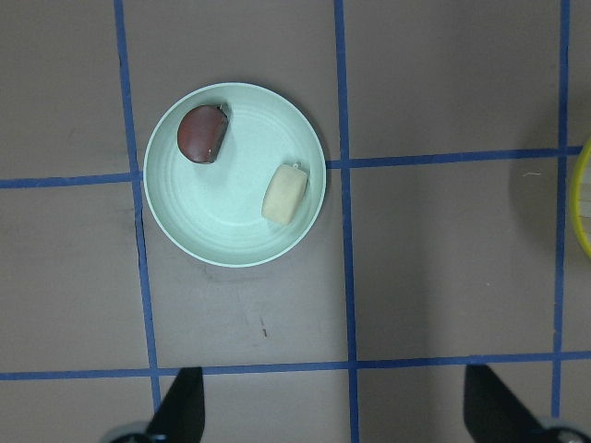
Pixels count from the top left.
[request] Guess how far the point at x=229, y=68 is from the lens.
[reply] It's about 0.476 m away.
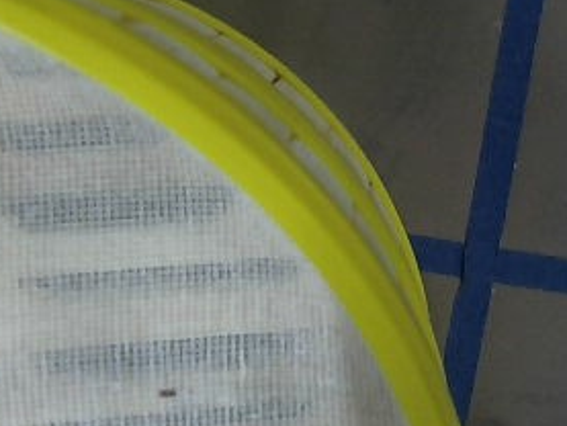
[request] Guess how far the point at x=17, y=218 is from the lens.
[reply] It's about 0.189 m away.
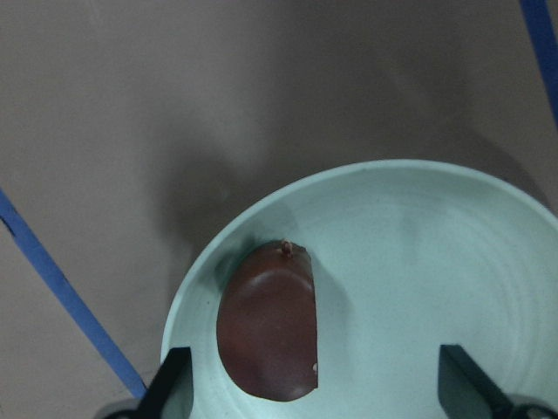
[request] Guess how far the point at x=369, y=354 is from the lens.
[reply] It's about 0.205 m away.
